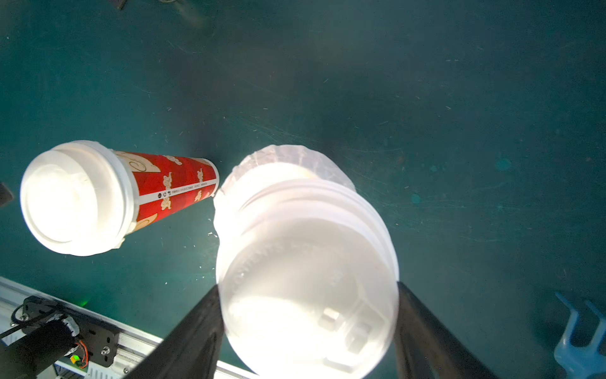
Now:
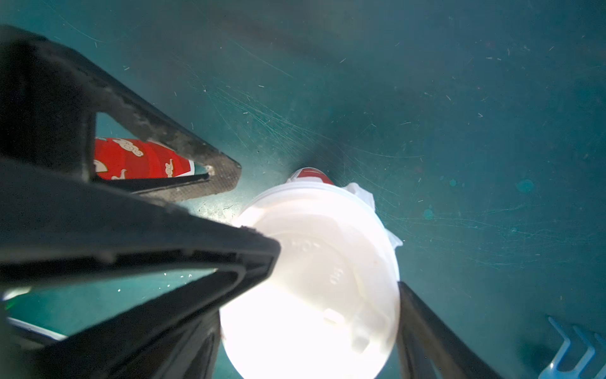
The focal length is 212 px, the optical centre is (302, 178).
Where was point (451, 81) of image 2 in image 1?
[418, 83]
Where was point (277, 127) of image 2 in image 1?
[280, 138]
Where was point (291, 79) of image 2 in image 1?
[287, 100]
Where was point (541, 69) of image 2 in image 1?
[497, 63]
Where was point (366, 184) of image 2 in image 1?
[357, 177]
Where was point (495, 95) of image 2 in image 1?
[459, 90]
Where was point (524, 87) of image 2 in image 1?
[484, 79]
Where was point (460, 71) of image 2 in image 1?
[424, 75]
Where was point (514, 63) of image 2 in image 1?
[471, 61]
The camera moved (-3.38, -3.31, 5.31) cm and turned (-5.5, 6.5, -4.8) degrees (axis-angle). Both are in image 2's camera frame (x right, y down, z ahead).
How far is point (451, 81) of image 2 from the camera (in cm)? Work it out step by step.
In image 1: (418, 83)
Lens distortion: small, but non-square pixels can throw off triangulation
Depth by eye ≈ 24.0 cm
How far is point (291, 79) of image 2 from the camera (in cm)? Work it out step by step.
In image 1: (287, 100)
Lens distortion: small, but non-square pixels can throw off triangulation
Depth by eye ≈ 24.5 cm
